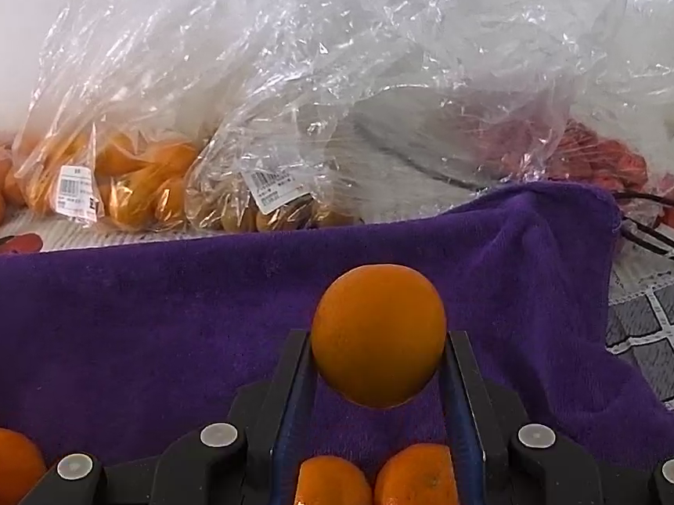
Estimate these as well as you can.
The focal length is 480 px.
In reality, the large orange is 0.031m wide.
